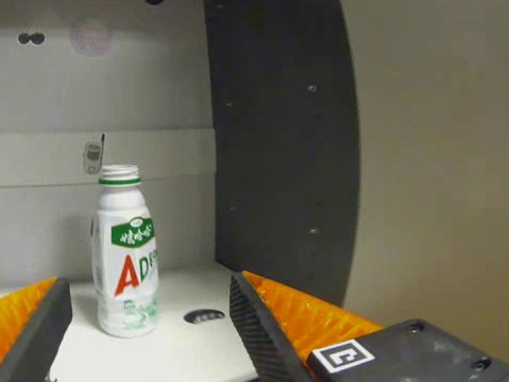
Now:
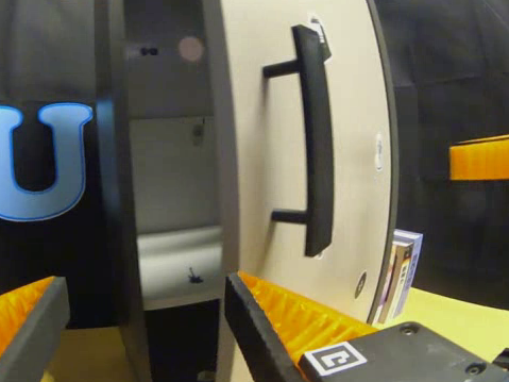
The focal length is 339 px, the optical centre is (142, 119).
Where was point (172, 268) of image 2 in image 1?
hidden
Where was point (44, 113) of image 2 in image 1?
out of view
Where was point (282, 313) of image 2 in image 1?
on the gripper
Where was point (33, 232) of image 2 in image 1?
out of view
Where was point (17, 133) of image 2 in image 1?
out of view
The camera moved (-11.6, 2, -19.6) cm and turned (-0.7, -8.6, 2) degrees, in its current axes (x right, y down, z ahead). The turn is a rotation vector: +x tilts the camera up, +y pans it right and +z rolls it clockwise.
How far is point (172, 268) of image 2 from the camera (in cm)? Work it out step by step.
Match in image 1: hidden, so can't triangulate
Depth by eye ~ 44.0 cm
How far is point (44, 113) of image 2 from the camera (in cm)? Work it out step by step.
Match in image 1: out of view, so can't triangulate
Depth by eye ~ 75.5 cm
